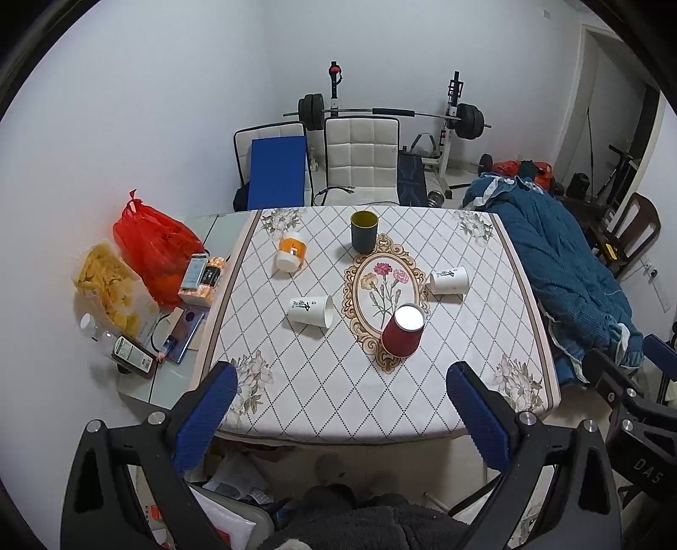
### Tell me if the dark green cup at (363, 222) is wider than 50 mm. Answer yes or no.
yes

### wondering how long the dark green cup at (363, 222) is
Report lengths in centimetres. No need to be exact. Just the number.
12

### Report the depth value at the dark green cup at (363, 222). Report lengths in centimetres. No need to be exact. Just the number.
69

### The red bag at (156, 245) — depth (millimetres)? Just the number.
576

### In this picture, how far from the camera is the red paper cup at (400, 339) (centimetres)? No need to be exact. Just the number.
50

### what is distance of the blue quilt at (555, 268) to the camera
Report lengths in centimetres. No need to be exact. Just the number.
107

